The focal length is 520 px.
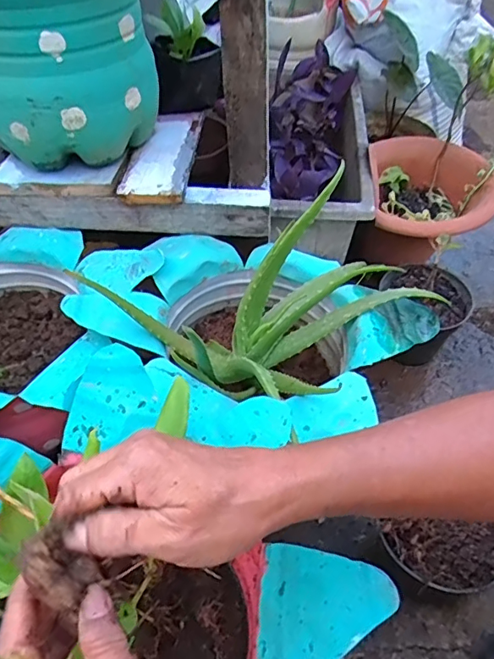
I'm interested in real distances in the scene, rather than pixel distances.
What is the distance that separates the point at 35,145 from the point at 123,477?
56.7cm

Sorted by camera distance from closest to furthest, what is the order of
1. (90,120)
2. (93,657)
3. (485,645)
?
(93,657) → (485,645) → (90,120)

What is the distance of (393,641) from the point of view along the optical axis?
0.605 m

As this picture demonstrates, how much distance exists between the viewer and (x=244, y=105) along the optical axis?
642mm

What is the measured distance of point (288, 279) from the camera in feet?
2.394

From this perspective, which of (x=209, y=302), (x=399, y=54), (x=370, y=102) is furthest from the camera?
(x=370, y=102)

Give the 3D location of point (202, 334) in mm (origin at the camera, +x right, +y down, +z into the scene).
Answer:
(-66, 7, 772)

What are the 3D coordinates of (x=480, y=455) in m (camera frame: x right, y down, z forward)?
(0.125, 0.067, 0.279)

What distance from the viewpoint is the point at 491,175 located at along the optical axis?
2.913ft

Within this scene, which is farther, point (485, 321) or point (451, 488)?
point (485, 321)

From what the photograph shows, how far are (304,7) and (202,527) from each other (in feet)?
4.548

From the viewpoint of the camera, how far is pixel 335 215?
0.817 meters

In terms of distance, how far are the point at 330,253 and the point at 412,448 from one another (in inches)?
25.66

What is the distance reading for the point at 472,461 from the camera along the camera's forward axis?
0.909 feet

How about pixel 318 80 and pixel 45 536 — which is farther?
pixel 318 80

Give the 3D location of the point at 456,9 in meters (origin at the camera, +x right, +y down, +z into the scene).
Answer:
(0.438, -0.668, 1.088)

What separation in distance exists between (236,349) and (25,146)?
379mm

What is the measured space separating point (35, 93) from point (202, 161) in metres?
0.532

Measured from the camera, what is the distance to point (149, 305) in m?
0.647

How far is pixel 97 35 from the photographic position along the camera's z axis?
0.617 metres

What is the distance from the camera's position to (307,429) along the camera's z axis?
0.533 meters

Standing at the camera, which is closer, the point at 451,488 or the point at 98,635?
the point at 98,635

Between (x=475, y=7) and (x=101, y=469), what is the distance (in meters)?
1.299
